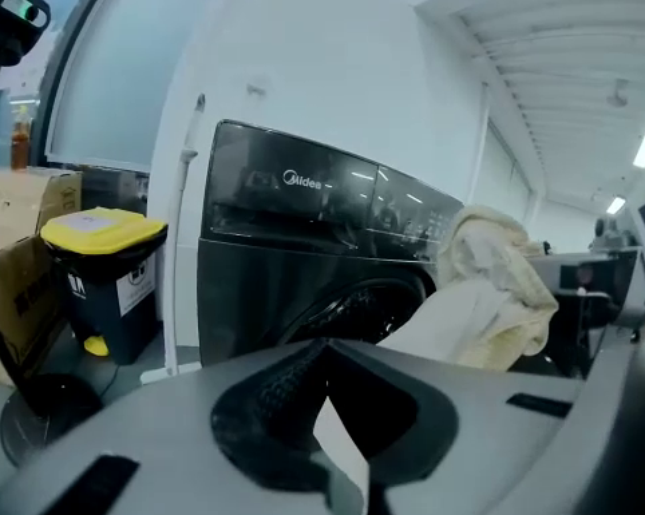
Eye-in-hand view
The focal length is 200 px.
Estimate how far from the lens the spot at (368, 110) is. Roughly 93.1 cm.
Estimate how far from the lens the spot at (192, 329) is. Roughly 79.6 cm.
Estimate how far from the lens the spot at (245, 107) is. Roughly 70.7 cm.
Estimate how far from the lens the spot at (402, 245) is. Roughly 31.4 cm.
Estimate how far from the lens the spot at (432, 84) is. Roughly 103.0 cm.
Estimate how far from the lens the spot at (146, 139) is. Roughly 79.4 cm.
